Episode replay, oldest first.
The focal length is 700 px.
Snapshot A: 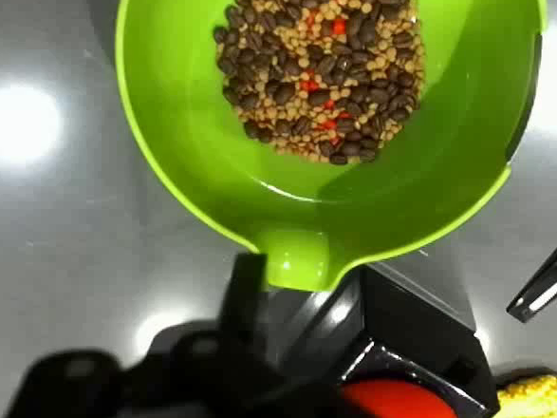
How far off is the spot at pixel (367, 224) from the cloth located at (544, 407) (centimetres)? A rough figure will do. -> 19
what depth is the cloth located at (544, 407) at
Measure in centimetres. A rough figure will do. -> 45
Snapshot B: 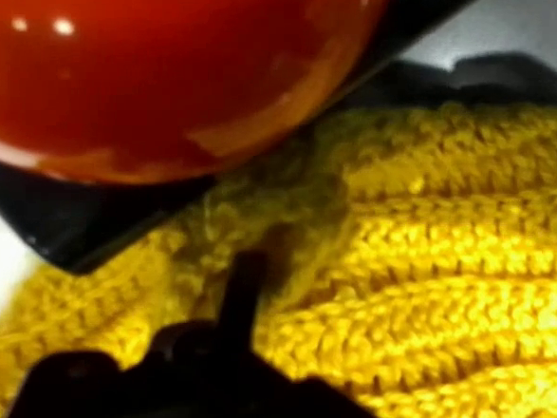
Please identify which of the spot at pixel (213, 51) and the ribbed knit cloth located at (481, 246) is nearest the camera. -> spot at pixel (213, 51)
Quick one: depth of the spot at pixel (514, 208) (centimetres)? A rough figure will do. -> 18
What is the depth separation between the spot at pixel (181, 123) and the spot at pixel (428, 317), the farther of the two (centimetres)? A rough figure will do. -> 8
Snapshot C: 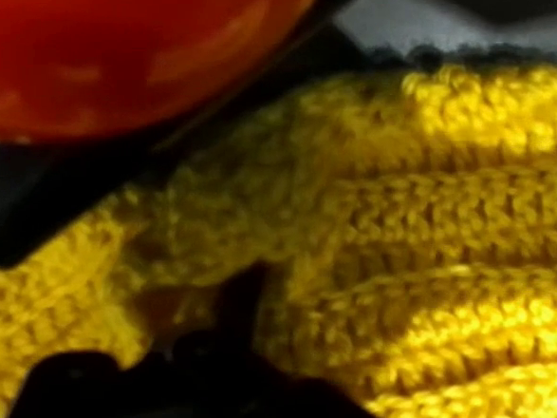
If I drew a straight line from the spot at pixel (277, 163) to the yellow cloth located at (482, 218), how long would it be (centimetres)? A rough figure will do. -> 5
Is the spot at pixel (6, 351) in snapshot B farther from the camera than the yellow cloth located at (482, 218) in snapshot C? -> Yes.
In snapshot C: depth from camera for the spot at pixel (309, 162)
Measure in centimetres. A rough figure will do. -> 16
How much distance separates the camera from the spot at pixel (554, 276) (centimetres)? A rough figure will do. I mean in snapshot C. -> 16
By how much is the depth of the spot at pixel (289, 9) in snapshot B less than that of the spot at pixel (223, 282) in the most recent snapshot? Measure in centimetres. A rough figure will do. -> 6
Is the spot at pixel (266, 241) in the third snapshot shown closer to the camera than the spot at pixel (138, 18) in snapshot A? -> Yes.
